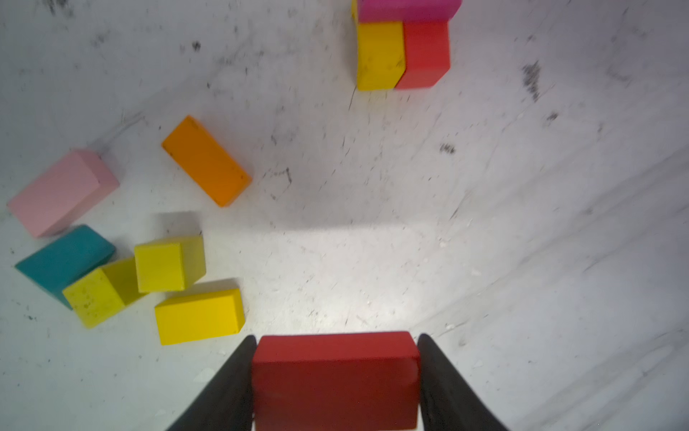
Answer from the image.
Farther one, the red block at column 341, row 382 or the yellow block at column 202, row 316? the yellow block
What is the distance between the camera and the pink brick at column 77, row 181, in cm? approx. 16.6 cm
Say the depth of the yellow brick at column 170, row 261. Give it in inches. approx. 6.2 in
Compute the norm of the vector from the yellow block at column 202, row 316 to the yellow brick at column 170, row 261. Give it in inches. approx. 1.8 in
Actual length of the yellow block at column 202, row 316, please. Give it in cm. approx. 6.0 cm
